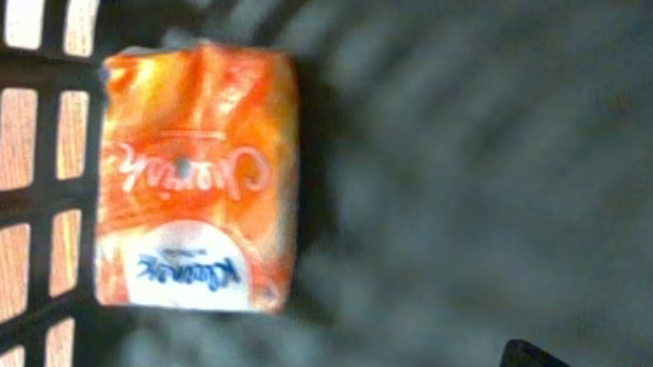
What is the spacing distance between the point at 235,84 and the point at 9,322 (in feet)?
0.285

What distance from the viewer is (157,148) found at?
0.147m

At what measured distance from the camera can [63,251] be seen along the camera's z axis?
6.16 inches

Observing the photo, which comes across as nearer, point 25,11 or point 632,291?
point 25,11

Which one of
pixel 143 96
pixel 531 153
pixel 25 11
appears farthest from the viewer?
pixel 531 153

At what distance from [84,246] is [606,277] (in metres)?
0.151

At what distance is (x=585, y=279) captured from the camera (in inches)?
6.66

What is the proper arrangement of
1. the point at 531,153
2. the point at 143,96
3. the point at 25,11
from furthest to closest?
the point at 531,153
the point at 143,96
the point at 25,11

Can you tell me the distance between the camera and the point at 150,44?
169mm

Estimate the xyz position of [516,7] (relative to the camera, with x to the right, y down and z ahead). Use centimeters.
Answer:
(5.1, -4.8, 16.2)

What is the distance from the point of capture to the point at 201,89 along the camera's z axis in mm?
146

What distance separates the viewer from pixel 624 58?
16.1cm

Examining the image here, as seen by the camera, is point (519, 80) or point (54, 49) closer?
point (54, 49)

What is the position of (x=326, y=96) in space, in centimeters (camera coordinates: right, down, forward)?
(-0.1, -2.6, 16.9)

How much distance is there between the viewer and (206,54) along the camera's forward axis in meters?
0.146

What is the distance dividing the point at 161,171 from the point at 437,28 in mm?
87

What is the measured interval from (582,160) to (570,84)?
0.83 inches

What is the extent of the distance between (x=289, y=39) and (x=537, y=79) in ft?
0.228

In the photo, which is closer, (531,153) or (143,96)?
(143,96)

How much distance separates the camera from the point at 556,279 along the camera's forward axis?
0.557ft

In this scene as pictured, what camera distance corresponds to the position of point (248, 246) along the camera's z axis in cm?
15.4

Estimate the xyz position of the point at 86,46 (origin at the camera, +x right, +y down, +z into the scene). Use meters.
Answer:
(-0.068, -0.039, 0.151)

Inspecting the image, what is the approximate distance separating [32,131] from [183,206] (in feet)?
0.144
